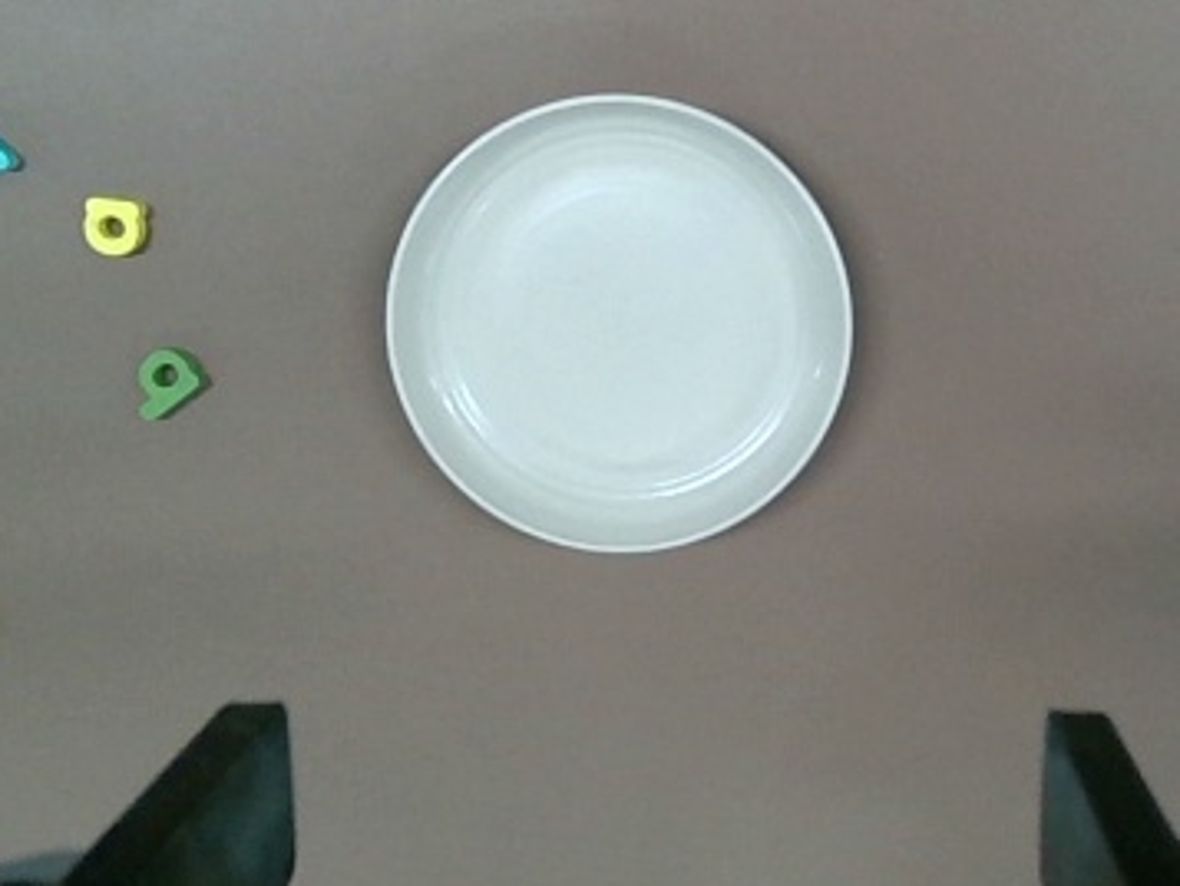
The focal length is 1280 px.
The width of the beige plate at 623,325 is 20.1cm.
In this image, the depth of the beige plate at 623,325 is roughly 56.6cm.
